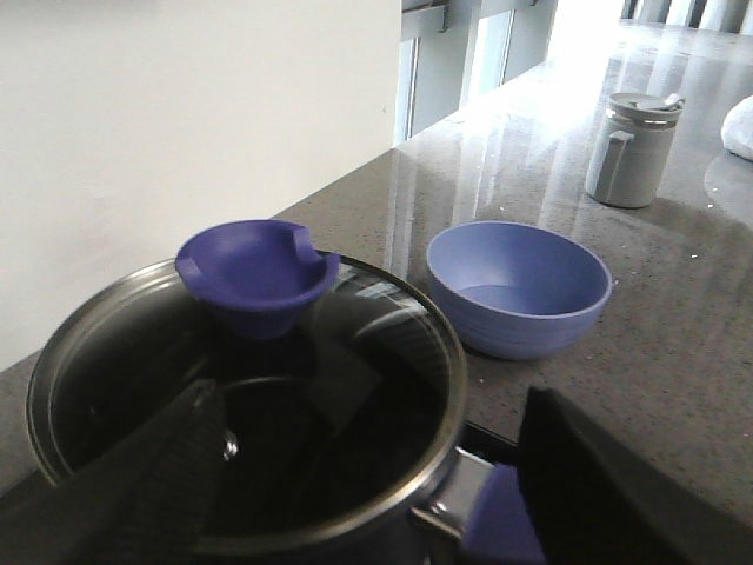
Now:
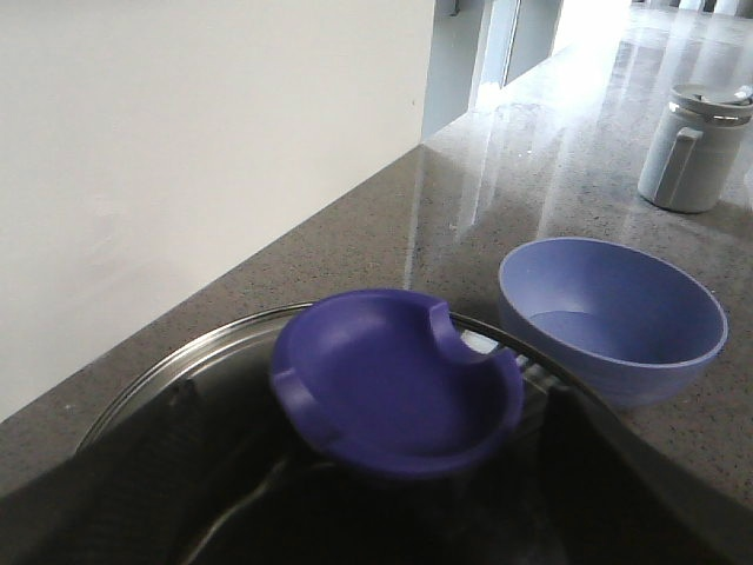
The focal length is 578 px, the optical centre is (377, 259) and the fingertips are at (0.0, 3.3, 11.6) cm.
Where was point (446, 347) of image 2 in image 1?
[302, 254]
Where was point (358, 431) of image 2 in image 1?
[224, 287]
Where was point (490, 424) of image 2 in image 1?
[310, 287]
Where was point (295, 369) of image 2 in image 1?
[193, 258]
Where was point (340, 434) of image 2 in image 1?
[211, 288]
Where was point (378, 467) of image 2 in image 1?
[227, 299]
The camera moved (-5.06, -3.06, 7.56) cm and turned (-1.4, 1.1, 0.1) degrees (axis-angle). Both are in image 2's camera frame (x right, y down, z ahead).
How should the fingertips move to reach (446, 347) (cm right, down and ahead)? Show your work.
Match in image 1: (302, 254)
Lens distortion: small
With the camera's turn undone = (302, 254) rotated by (1.4, -1.1, -0.1) degrees = (291, 240)
Parallax in x = 291 - 446 = -155 px
Pixels from centre = 291 - 377 = -86 px
Depth = (focal length × move right - pixels from centre × move ahead) / parallax = (578 × (-5.06) - (-86) × 7.56) / (-155) = (-2924.68 - (-650.16)) / (-155) = -2274.52 / (-155) = 14.7 cm
Right of the camera = (x - centre x) × depth / focal length = (446 - 377) × 14.7 / 578 = 1.8 cm
Down from the camera = (y - centre y) × depth / focal length = (347 - 259) × 14.7 / 578 = 2.2 cm
Offset = (right, down, depth) - fingertips = (1.8, 2.2, 14.7) - (0.0, 3.3, 11.6) = (1.8, -1.1, 3.1) cm
If I closed now, would that point be between the fingertips? no
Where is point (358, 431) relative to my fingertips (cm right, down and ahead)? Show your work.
Match in image 1: (224, 287)
Lens distortion: small
With the camera's turn undone = (224, 287) rotated by (1.4, -1.1, -0.1) degrees = (212, 273)
Parallax in y = 273 - 431 = -158 px
Pixels from centre = 273 - 259 = 14 px
Depth = (focal length × move down - pixels from centre × move ahead) / parallax = (578 × (-3.06) - 14 × 7.56) / (-158) = (-1768.68 - 105.84) / (-158) = -1874.52 / (-158) = 11.9 cm
Right of the camera = (x - centre x) × depth / focal length = (358 - 377) × 11.9 / 578 = -0.4 cm
Down from the camera = (y - centre y) × depth / focal length = (431 - 259) × 11.9 / 578 = 3.5 cm
Offset = (right, down, depth) - fingertips = (-0.4, 3.5, 11.9) - (0.0, 3.3, 11.6) = (-0.4, 0.2, 0.3) cm
If I closed now, would that point be between the fingertips? yes
